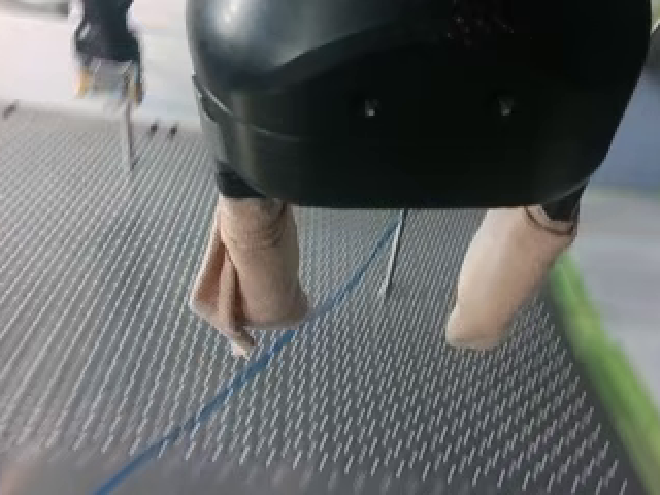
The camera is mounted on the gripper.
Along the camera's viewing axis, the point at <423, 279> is 71.2 cm out.
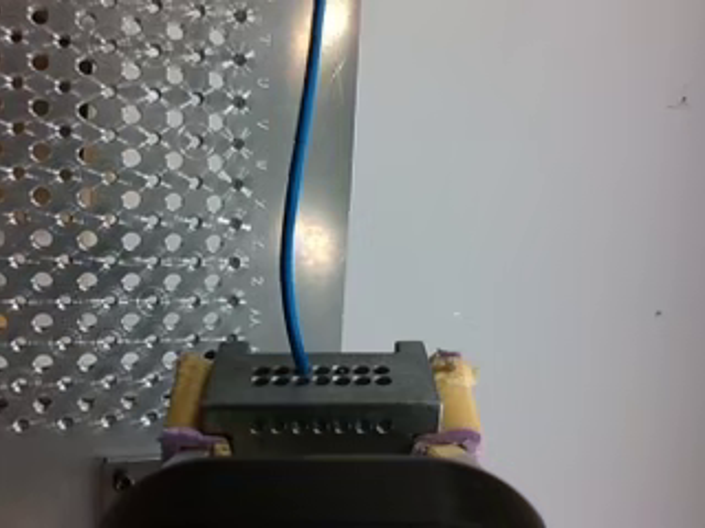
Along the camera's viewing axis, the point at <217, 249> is 33.1 cm out.
